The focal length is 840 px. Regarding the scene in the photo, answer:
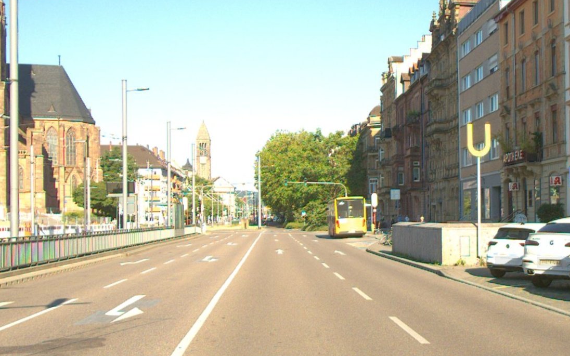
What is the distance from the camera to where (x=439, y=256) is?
1091 inches

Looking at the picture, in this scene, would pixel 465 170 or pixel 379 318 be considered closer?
pixel 379 318

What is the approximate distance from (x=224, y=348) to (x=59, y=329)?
3872mm

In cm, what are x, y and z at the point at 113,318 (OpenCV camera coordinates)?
(-275, 216, 1371)

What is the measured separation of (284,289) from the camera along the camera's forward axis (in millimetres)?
18752

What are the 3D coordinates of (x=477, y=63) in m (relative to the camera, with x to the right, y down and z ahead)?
(15.41, -8.77, 66.58)

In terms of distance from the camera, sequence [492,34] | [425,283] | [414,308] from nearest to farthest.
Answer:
[414,308], [425,283], [492,34]

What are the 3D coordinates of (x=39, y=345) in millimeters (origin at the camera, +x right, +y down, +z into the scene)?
(-3097, 2025, 10841)

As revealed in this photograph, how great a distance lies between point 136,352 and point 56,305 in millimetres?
7337

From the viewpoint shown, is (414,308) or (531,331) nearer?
(531,331)

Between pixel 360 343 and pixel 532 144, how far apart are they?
43.0 meters

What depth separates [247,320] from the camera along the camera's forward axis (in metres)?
12.8

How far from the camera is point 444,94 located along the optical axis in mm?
78662

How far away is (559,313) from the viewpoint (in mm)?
13783

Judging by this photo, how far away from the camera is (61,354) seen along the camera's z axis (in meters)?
10.2

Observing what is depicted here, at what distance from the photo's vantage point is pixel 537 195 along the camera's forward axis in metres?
52.4

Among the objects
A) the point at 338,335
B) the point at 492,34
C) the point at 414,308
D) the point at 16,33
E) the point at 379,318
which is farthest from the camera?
the point at 492,34

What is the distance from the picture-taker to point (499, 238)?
22.3 metres

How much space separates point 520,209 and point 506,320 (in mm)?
44210

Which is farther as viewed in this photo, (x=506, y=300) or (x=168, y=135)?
(x=168, y=135)

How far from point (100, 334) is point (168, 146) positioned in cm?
5570

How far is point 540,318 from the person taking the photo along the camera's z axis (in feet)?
42.5

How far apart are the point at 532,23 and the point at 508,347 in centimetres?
4608
